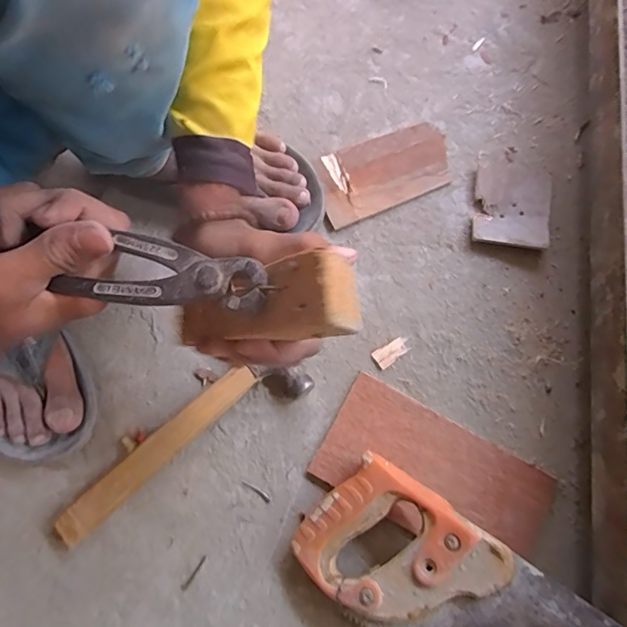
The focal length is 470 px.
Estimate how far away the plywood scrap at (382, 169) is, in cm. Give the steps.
Edge pixels: (324, 194), (446, 148)
Real size ≈ 14.1 cm
Size in pixels = sqrt((446 - 324)^2 + (194 - 148)^2) = 130 px
Distance from the camera = focal length * real size / size in pixels = 470 * 14.1 / 130 = 51.0 cm
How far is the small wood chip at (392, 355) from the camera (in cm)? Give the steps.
Edge pixels: (374, 362), (407, 339)
Real size ≈ 3.9 cm
Size in pixels = sqrt((407 - 374)^2 + (362 - 339)^2) = 40 px
Distance from the camera = focal length * real size / size in pixels = 470 * 3.9 / 40 = 45.8 cm
